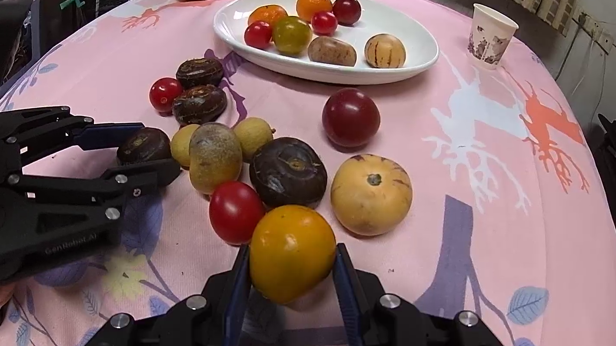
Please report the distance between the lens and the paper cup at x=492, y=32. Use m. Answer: ~0.239 metres
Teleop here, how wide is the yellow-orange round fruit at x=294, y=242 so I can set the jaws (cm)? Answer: ~4.0 centimetres
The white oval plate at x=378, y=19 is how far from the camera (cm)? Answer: ~30.6 centimetres
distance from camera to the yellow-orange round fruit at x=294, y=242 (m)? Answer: ~0.100 metres
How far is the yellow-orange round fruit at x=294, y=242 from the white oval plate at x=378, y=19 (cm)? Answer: ~34.5 centimetres
